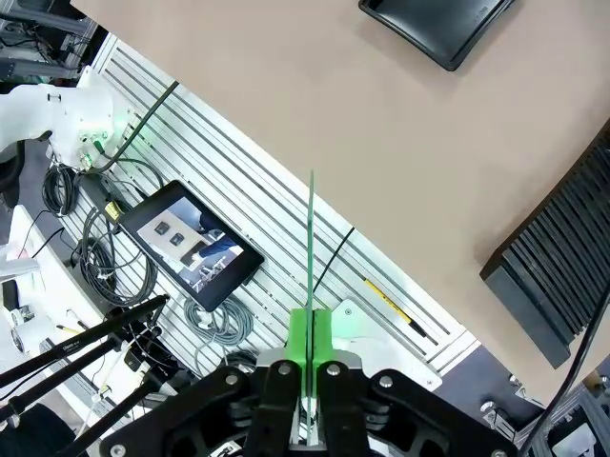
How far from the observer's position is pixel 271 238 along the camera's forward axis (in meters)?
0.61

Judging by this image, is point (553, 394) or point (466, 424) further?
point (553, 394)

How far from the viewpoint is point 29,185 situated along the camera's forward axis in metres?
1.80

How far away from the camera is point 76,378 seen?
35.36 inches

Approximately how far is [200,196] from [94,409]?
0.87 meters

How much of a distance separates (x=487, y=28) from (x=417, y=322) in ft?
1.55

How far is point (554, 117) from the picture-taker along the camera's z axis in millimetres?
324

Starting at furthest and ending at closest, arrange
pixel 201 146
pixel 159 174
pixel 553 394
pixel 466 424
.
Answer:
pixel 159 174
pixel 201 146
pixel 553 394
pixel 466 424

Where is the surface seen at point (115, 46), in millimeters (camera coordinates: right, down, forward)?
(-445, -455, 629)

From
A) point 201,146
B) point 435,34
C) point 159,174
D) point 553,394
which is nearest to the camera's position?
point 435,34

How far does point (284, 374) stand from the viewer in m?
0.10

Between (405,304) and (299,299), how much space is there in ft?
0.63

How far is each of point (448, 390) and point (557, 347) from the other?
1197 millimetres

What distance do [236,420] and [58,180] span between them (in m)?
0.92

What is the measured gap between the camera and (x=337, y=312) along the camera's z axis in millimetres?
595

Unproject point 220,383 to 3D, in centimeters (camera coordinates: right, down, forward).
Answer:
(-2.6, 4.5, 9.7)

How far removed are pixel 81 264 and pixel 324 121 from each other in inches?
28.80

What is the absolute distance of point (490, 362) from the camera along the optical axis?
1266mm

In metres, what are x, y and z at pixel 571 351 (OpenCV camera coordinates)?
(0.387, 0.164, 0.367)

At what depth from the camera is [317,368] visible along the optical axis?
10.6cm

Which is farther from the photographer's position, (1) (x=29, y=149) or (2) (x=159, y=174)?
(1) (x=29, y=149)

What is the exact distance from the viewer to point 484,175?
14.53 inches
